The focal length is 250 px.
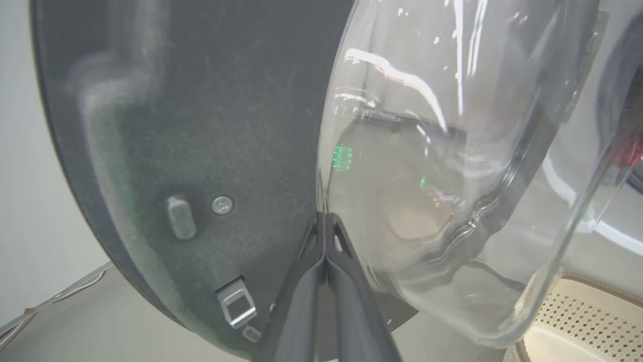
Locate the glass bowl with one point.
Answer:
(427, 151)

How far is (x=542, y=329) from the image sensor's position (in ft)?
1.47

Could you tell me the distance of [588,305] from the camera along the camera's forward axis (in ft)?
1.30

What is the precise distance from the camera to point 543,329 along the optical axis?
44.8cm

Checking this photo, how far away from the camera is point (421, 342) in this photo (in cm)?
47.5

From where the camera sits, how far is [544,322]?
0.45 meters
